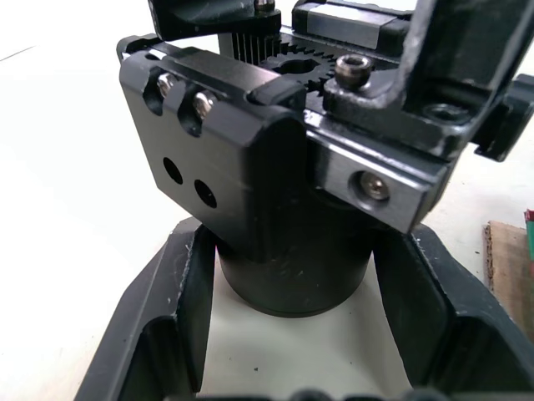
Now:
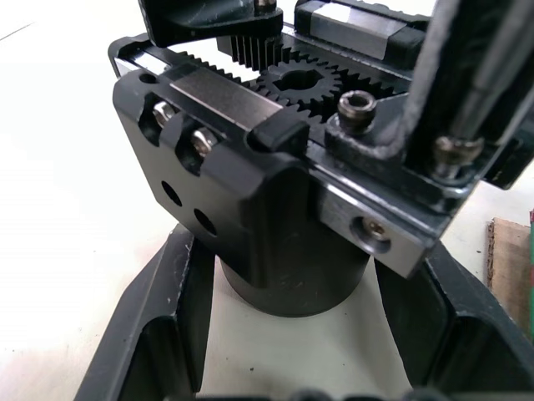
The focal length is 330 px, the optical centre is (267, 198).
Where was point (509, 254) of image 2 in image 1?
[507, 253]
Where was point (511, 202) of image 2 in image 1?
[505, 208]
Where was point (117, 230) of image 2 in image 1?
[116, 236]
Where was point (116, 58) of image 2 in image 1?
[124, 52]
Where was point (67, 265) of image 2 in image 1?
[65, 270]
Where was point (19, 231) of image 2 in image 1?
[18, 238]
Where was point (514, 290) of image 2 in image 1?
[515, 287]
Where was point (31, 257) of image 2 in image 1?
[28, 263]
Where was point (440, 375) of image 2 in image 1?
on the gripper
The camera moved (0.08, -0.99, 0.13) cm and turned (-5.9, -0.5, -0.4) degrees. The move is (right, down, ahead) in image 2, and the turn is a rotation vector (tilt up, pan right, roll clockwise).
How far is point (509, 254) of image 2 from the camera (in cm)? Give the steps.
Same point in image 1: (507, 253)
Lens distortion: small
Without the rotation = (507, 253) rotated by (5.9, 0.5, 0.4) degrees = (508, 220)
Parallax in y = 220 - 254 = -34 px
Pixels from centre = 220 - 198 = 22 px
Depth = (focal length * move down - pixels from centre * move ahead) / parallax = (330 * (-0.99) - 22 * 0.13) / (-34) = (-326.7 - 2.86) / (-34) = -329.56 / (-34) = 9.7 cm
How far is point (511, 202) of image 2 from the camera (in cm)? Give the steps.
Same point in image 1: (505, 208)
Lens distortion: small
Without the rotation = (505, 208) rotated by (5.9, 0.5, 0.4) degrees = (510, 176)
Parallax in y = 176 - 202 = -26 px
Pixels from centre = 176 - 198 = -22 px
Depth = (focal length * move down - pixels from centre * move ahead) / parallax = (330 * (-0.99) - (-22) * 0.13) / (-26) = (-326.7 - (-2.86)) / (-26) = -323.84 / (-26) = 12.5 cm
